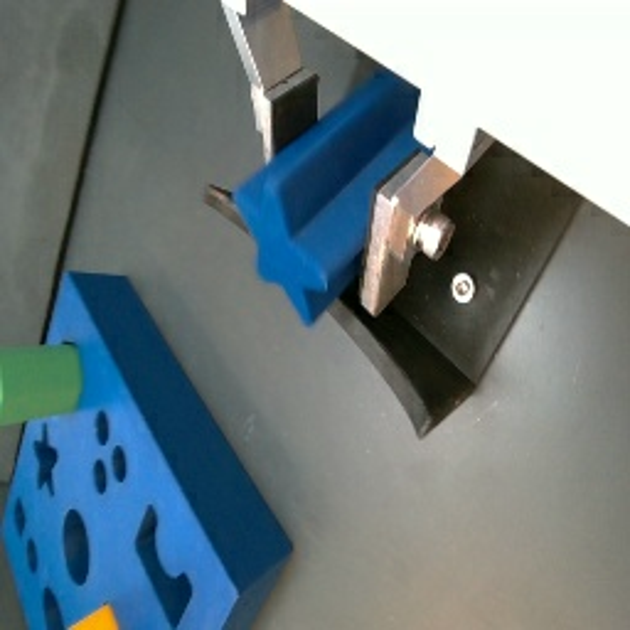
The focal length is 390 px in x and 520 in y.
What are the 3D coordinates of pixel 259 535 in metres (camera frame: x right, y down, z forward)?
(-0.029, 0.098, 0.230)

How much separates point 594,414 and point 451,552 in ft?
0.260

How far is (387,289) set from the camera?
0.124 metres

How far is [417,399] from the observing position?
0.409 ft

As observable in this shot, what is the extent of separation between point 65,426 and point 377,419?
0.247 metres

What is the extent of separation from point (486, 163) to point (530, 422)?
8.8 cm

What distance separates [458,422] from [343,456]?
67mm

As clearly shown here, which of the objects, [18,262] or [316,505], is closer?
[316,505]

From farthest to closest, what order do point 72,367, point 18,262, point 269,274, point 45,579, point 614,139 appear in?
point 18,262, point 45,579, point 72,367, point 269,274, point 614,139

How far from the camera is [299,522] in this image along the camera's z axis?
0.775 ft

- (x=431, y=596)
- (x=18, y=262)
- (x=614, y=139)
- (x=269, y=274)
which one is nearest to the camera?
(x=614, y=139)

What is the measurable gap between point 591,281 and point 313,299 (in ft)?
0.379

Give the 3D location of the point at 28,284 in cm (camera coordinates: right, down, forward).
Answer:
(-29.2, -2.6, 39.9)

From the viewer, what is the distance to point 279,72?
0.131 m

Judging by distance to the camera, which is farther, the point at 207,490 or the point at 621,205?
the point at 207,490

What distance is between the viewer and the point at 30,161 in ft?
1.190

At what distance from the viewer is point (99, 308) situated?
0.290 m

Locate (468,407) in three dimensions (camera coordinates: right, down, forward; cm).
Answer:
(7.6, 3.2, 18.2)

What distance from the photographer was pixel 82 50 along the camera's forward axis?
0.340 meters

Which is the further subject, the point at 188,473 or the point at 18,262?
the point at 18,262

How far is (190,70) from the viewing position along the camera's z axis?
0.956 feet

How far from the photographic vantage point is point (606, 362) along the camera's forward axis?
0.500 ft

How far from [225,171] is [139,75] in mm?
130
